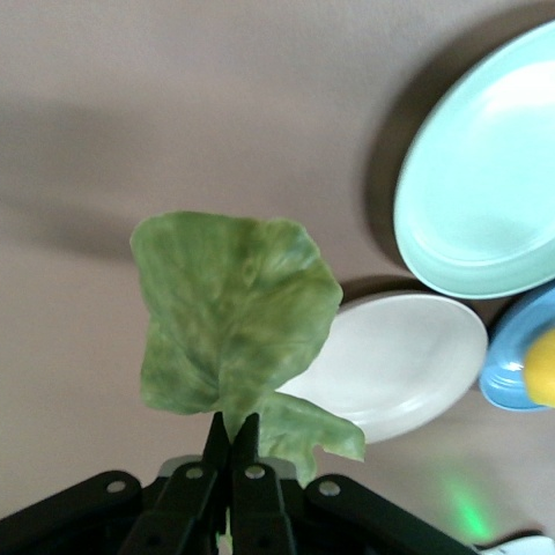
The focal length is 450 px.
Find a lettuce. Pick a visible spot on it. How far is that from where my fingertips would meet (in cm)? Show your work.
Where the fingertips would meet: at (235, 451), depth ~ 16.4 cm
Lettuce: at (241, 291), depth ~ 15.8 cm
Forward = object depth - fingertip depth = 15.8 - 16.4 = -0.6 cm
Right of the fingertips ~ 0.2 cm
Down from the fingertips ~ -5.9 cm
Total distance = sqrt(forward**2 + right**2 + down**2) = sqrt((-0.6)**2 + 0.2**2 + (-5.9)**2) = 5.9 cm
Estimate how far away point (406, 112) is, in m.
0.276
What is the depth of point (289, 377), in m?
0.156
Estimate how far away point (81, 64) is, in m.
0.230
